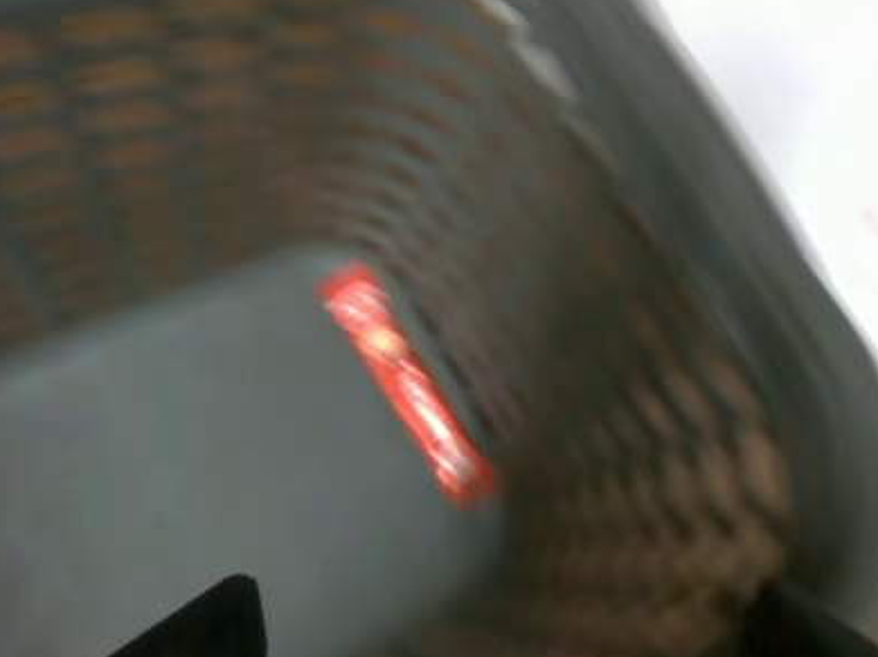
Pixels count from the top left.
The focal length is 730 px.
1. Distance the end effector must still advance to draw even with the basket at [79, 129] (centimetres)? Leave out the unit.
18.7
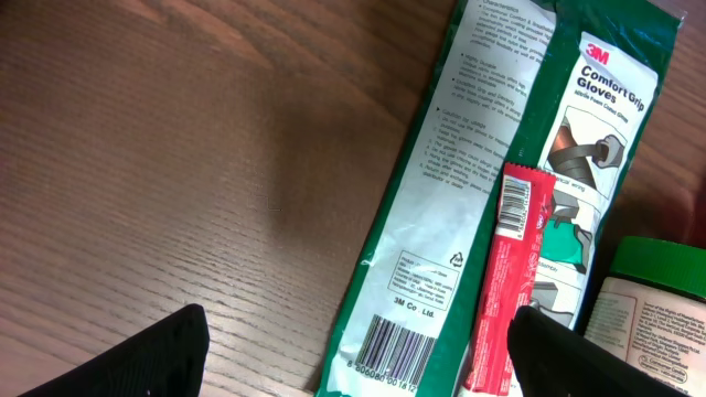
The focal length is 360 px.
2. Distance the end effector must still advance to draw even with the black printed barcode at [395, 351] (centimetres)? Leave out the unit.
6.5
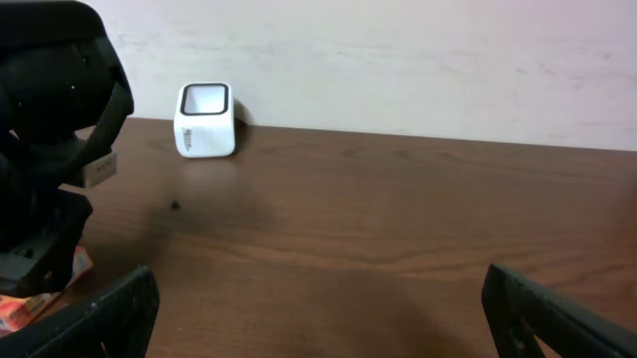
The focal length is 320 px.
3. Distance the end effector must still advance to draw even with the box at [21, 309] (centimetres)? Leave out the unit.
11.0
